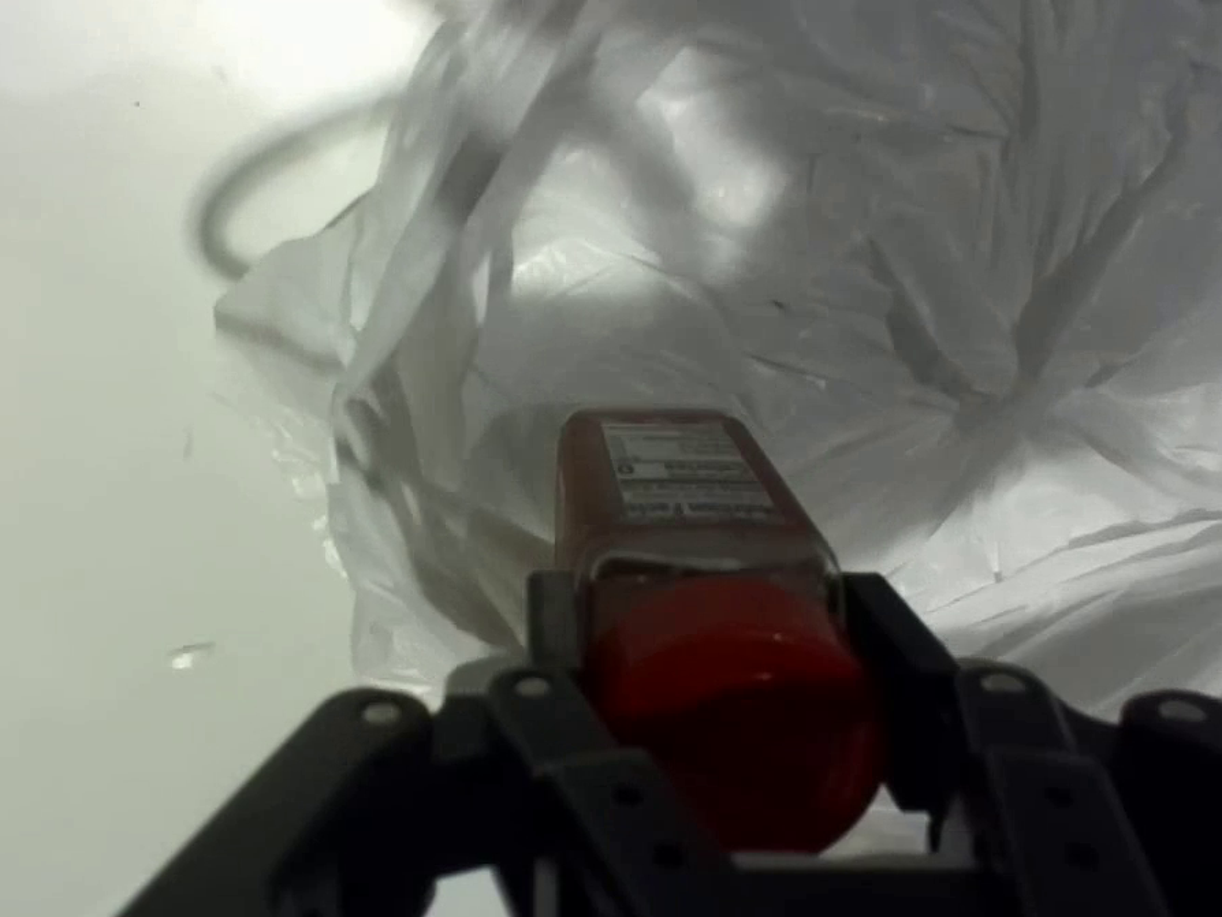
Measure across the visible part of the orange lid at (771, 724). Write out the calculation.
Physical size ≈ 4.2 cm
Opposite edges: (645, 598), (861, 814)
Apparent size = √((861 - 645)² + (814 - 598)²) = 305 px
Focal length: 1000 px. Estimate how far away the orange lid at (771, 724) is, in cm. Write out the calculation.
Depth = focal length × physical size / apparent size = 1000 × 4.2 / 305 = 13.8 cm
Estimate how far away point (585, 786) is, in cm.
9.8
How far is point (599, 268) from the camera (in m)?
0.223
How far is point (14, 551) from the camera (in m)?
0.297
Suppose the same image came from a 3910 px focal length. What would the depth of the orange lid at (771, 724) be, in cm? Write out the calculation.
Depth = focal length × physical size / apparent size = 3910 × 4.2 / 305 = 53.8 cm
